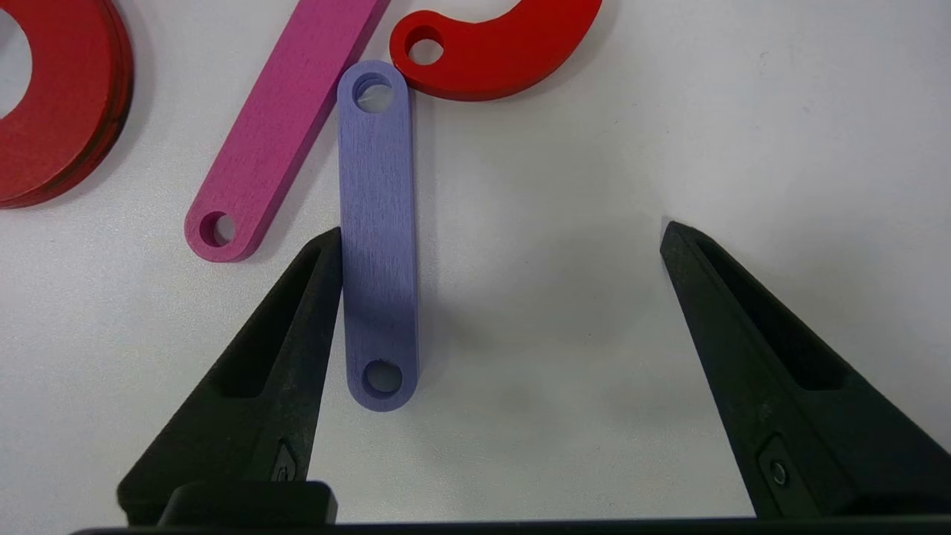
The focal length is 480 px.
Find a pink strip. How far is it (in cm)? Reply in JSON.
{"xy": [278, 123], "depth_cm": 11.1}
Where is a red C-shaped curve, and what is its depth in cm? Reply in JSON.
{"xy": [507, 50], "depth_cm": 11.0}
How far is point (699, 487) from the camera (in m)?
0.113
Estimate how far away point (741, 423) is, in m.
0.084
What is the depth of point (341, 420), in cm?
11.7
